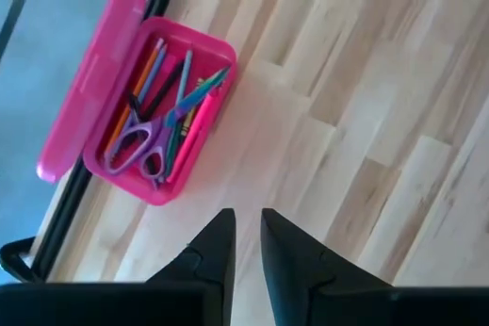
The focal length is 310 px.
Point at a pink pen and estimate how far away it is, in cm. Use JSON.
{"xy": [199, 119], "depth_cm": 39.4}
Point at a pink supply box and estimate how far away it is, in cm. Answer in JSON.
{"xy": [125, 37], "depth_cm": 29.1}
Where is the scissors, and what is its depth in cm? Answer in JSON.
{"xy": [153, 131], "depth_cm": 39.6}
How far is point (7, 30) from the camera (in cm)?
150.3
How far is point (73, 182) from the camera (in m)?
0.428
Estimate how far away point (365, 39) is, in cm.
36.8
